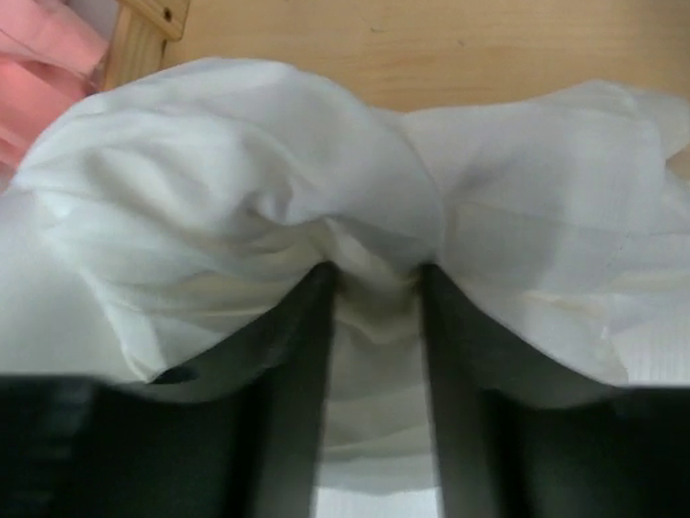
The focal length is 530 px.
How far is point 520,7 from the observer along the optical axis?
380 mm

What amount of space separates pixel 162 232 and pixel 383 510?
0.997ft

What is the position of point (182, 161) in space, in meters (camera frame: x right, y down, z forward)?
(-0.043, -0.026, 0.141)

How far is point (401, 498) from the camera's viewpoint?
1.202 ft

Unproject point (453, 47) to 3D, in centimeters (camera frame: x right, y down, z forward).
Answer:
(8.4, -16.3, 39.6)

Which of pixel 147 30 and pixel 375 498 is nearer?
pixel 375 498

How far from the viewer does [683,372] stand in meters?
0.311

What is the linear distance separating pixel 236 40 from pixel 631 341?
40.4 cm

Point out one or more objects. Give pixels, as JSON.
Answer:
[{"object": "fabric", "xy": [253, 146]}]

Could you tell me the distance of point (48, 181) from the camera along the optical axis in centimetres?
14.5

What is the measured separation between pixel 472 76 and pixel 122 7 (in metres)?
0.310

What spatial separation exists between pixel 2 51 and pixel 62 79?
0.062 m

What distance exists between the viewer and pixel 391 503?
36.9cm

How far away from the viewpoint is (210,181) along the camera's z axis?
14.0cm

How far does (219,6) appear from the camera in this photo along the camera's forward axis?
48.3cm

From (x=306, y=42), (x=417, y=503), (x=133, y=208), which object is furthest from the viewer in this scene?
(x=306, y=42)

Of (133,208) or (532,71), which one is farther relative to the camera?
(532,71)

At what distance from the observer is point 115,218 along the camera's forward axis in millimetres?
144
